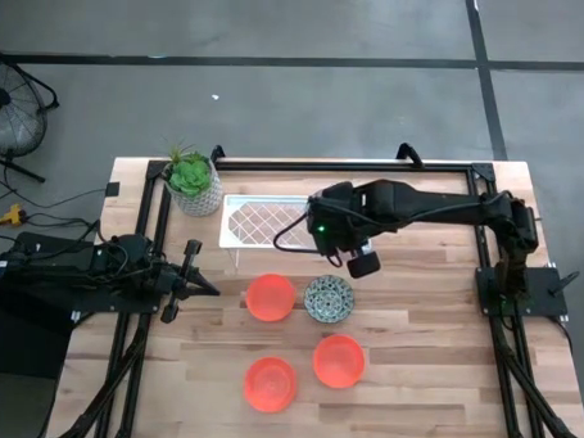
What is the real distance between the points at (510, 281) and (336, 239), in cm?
41.4
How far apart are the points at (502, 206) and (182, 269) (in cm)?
63.4
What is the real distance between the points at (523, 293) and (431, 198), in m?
0.428
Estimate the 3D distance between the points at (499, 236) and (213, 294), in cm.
57.3
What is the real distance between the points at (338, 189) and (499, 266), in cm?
41.7
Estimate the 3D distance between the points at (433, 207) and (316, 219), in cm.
18.9
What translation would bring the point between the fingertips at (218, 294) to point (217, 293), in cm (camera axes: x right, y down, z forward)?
-0.2, -0.4, -0.5
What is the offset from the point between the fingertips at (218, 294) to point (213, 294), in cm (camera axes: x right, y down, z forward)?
-0.9, -0.1, -0.7
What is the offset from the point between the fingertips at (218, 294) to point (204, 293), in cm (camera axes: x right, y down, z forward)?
-2.8, -0.4, -1.1
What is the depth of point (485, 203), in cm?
65.1
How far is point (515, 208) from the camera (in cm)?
70.6
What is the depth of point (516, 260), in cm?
79.4
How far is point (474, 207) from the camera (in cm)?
64.8
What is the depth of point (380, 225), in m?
0.643
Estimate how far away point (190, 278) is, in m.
0.856
